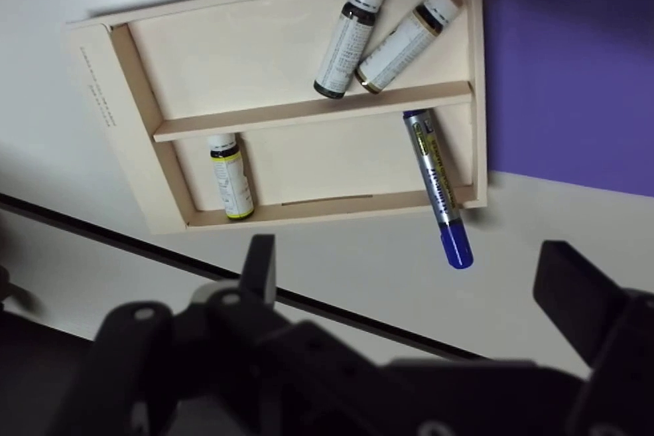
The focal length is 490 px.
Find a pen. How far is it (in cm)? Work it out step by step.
Location: (438, 186)
Endpoints: (416, 110), (463, 268)
Span in the image = sqrt((463 - 416)^2 + (268 - 110)^2) = 165 px
Real span: about 12.3 cm
Depth = focal length * real span / span in the image = 490 * 12.3 / 165 = 36.5 cm
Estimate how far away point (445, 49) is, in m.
0.338
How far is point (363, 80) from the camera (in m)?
0.337
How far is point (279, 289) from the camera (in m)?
0.488
